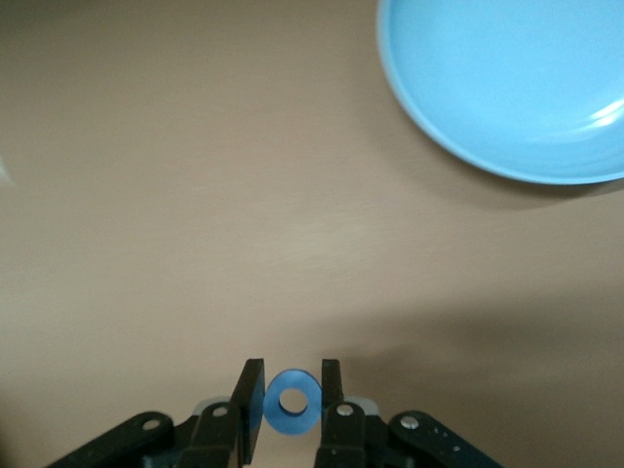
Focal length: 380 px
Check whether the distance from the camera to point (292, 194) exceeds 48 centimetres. no
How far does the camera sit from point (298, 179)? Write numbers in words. twenty-five centimetres
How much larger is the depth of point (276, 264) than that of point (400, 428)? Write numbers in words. fourteen centimetres
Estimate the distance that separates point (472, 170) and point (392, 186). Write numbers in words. five centimetres
